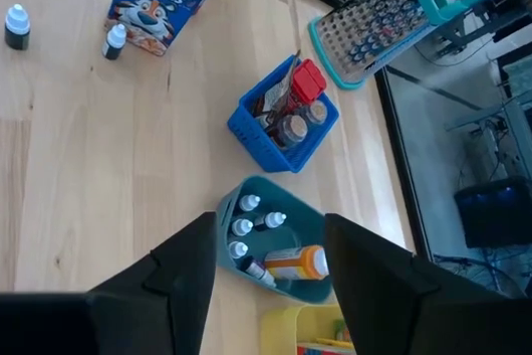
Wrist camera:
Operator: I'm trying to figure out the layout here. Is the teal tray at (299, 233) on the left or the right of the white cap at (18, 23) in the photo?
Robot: right
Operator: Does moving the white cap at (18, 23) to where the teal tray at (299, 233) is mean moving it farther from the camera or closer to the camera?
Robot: farther
